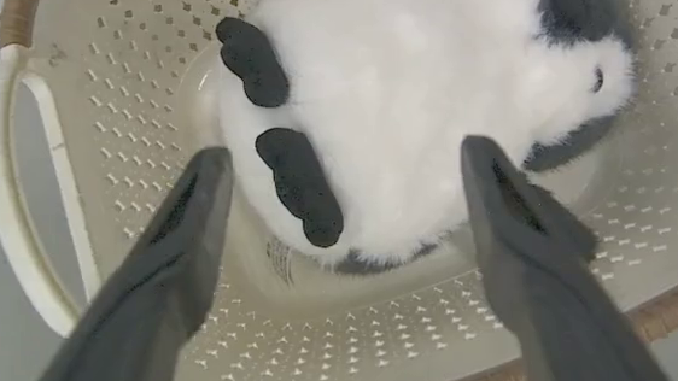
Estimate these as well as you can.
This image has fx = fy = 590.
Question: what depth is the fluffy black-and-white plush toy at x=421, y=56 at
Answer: 24 centimeters.

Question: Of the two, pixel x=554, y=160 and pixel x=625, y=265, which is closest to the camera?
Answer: Pixel x=625, y=265.

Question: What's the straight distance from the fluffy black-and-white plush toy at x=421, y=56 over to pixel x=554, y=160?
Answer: 10 centimeters.

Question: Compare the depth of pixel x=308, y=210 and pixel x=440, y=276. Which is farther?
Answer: Pixel x=440, y=276.

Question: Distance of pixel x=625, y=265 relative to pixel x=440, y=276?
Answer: 11 centimeters.

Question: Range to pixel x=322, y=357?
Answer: 27 centimeters.

